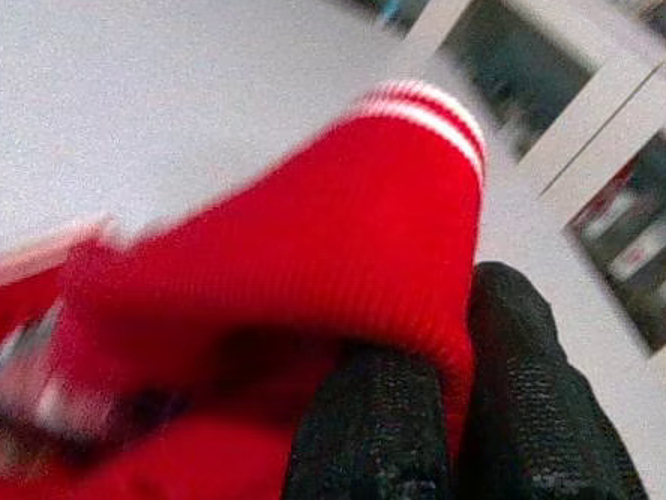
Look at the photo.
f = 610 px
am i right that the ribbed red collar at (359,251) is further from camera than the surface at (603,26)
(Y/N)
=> N
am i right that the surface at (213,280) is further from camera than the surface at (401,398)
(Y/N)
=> Y
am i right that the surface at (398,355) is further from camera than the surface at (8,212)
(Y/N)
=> N
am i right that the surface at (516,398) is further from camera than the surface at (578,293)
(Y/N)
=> N
